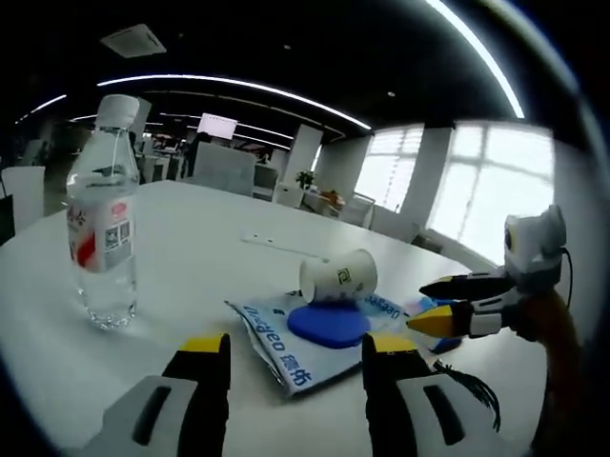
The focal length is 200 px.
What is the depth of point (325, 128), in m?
5.173
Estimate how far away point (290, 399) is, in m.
0.120
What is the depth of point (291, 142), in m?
5.416
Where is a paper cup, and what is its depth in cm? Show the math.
Pixel: (346, 276)
Edge pixels: (334, 258), (342, 300)
Size in pixels = sqrt((342 - 334)**2 + (300 - 258)**2) = 43 px
Real size ~ 5.2 cm
Depth = focal length * real size / size in pixels = 200 * 5.2 / 43 = 24.2 cm
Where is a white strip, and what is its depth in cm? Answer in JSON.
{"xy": [251, 86], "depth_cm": 311.0}
